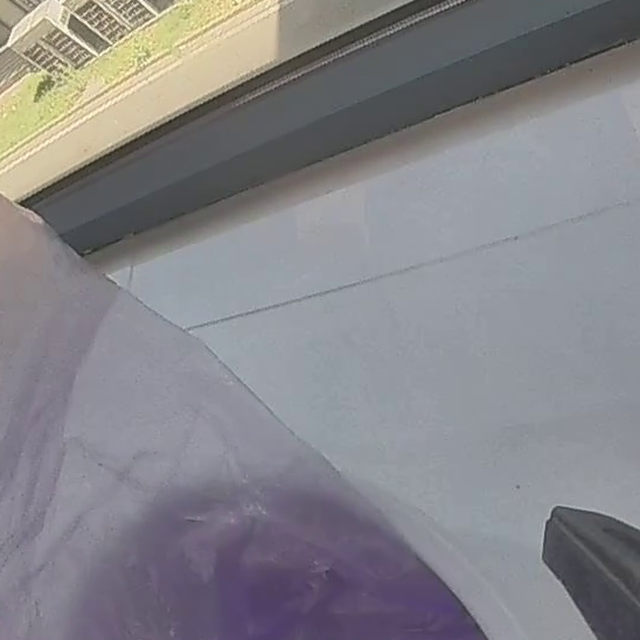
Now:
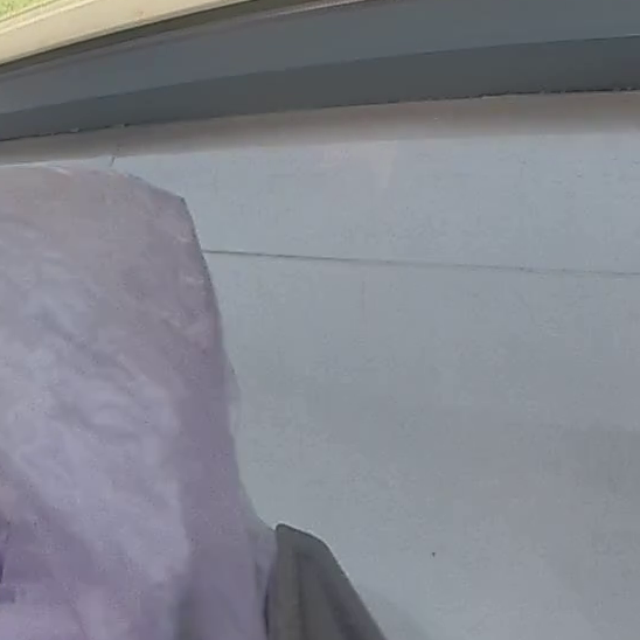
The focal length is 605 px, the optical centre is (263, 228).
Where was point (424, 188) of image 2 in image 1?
[415, 206]
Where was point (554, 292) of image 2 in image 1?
[545, 250]
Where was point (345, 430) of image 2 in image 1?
[415, 417]
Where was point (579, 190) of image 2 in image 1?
[538, 166]
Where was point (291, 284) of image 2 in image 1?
[330, 318]
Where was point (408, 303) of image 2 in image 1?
[432, 299]
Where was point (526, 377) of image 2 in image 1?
[546, 322]
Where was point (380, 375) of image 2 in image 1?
[429, 363]
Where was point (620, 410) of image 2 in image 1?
[629, 320]
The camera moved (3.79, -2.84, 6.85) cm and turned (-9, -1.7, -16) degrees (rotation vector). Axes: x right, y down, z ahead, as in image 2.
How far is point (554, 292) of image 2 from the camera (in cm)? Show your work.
Same point in image 1: (545, 250)
Lens distortion: too large to triangulate
Estimated depth ≈ 33.2 cm
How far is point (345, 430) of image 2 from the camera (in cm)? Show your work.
Same point in image 1: (415, 417)
Lens distortion: too large to triangulate
Estimated depth ≈ 35.9 cm
